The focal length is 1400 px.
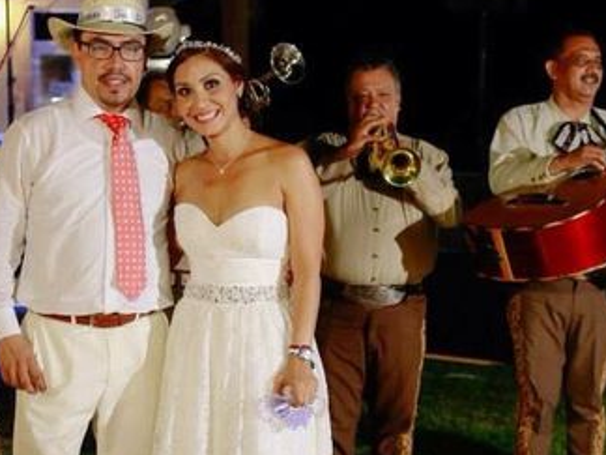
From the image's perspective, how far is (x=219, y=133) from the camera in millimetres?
4474

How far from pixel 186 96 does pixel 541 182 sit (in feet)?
6.72

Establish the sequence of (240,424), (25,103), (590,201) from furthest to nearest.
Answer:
1. (25,103)
2. (590,201)
3. (240,424)

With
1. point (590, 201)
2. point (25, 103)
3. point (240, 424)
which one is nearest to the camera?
point (240, 424)

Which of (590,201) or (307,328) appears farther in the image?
(590,201)

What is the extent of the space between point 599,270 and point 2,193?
9.06 ft

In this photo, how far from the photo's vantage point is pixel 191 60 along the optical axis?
14.5ft

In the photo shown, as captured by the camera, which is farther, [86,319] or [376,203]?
[376,203]

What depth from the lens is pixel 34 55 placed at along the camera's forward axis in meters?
18.4

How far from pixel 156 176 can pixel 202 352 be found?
615 mm

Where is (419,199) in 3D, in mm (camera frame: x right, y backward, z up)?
(495, -5936, 119)

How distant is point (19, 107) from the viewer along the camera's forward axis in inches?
722

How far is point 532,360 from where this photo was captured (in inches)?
239

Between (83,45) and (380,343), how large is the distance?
2.09 meters

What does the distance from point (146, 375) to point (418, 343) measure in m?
1.88

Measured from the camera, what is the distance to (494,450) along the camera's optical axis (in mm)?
8323

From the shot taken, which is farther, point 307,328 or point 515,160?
point 515,160

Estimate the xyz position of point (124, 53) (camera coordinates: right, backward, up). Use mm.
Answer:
(-565, -4544, 551)

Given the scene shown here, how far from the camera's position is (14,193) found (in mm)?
4448

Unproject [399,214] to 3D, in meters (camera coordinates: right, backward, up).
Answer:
(0.41, -6.00, 0.06)

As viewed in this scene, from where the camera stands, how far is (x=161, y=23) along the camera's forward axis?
5.08m

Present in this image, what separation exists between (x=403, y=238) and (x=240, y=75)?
1.70m

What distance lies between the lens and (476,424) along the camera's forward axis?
9.00 meters
